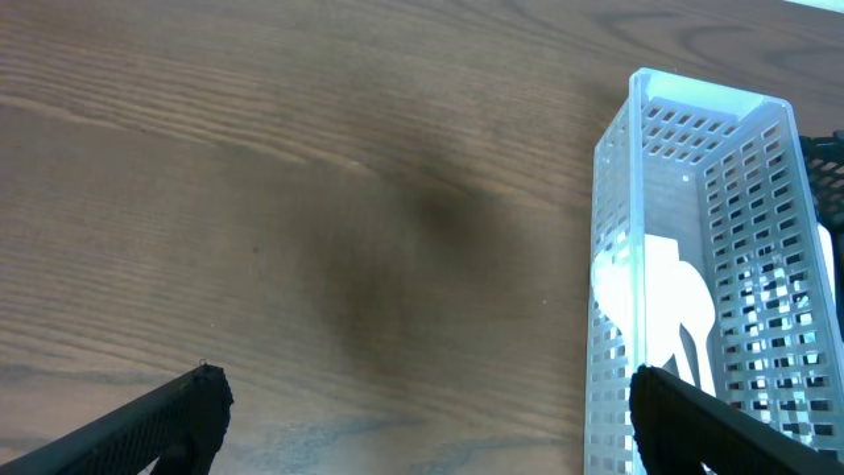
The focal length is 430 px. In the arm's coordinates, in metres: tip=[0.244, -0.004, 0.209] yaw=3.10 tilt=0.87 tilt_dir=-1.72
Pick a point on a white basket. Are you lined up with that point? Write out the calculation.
White basket: at (702, 184)
Going straight down, the gripper lands at: (382, 409)
Gap right in the image: about 0.283 m
Gap up in the image: about 0.195 m
Image right, in the arm's axes = (cos(yaw), sin(yaw)) = (cos(3.10), sin(3.10)) = (-0.999, 0.042)
Image up, in the arm's axes = (-sin(yaw), cos(yaw)) = (-0.042, -0.999)
Move = gap right * image right + gap up * image up = 0.283 * (-0.999, 0.042) + 0.195 * (-0.042, -0.999) = (-0.291, -0.183) m
Target = tip + move = (0.244, -0.004) + (-0.291, -0.183) = (-0.047, -0.187) m
Distance to move = sqrt((-0.291)^2 + (-0.183)^2) = 0.344 m
Lined up (within 0.02 m)? 0.344 >= 0.02, so no
